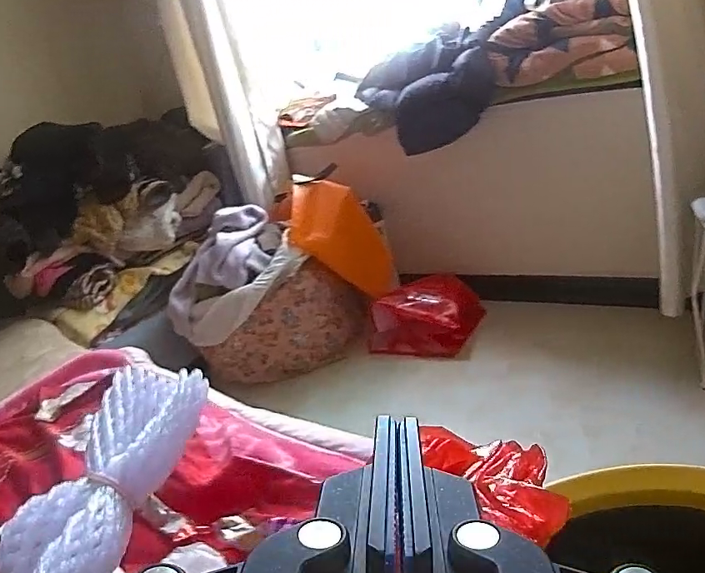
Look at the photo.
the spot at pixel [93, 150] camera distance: 162 centimeters
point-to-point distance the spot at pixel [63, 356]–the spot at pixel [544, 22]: 148 centimeters
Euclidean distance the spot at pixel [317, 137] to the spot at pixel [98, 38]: 162 centimeters
